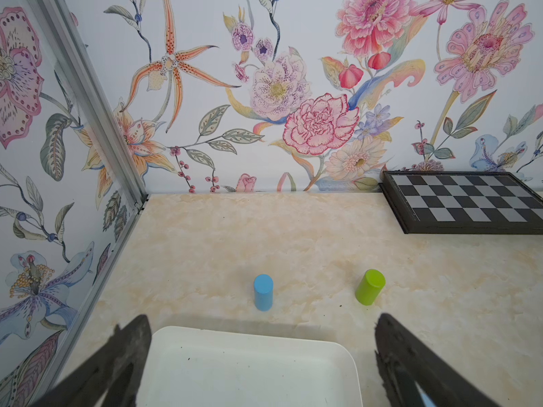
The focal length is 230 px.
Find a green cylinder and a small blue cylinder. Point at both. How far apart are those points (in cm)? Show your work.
Green cylinder: at (373, 282), depth ≈ 34.3 cm
Small blue cylinder: at (262, 282), depth ≈ 34.4 cm
Difference across the image ≈ 16.7 cm
Depth difference = 34.4 - 34.3 = 0.1 cm
Distance = sqrt(difference across the image^2 + depth difference^2) = sqrt(16.7^2 + 0.1^2) = 16.7 cm
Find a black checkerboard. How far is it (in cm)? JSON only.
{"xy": [438, 202], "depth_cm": 49.3}
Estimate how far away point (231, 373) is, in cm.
30.9
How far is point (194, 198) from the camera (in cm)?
56.1
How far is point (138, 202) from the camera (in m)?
0.586
